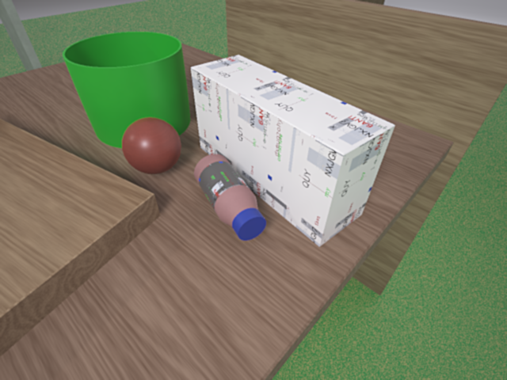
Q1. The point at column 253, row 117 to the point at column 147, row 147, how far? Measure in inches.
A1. 5

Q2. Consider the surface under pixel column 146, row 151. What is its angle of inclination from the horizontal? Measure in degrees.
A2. 66

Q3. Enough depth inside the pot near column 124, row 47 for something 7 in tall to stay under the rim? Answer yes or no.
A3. no

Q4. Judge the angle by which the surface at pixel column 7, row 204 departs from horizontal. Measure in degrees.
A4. 0

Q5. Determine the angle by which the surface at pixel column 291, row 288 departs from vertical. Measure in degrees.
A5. 90

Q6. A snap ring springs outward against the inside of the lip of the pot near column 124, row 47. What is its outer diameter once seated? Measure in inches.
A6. 6

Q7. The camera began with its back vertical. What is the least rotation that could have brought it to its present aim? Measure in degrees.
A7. 42

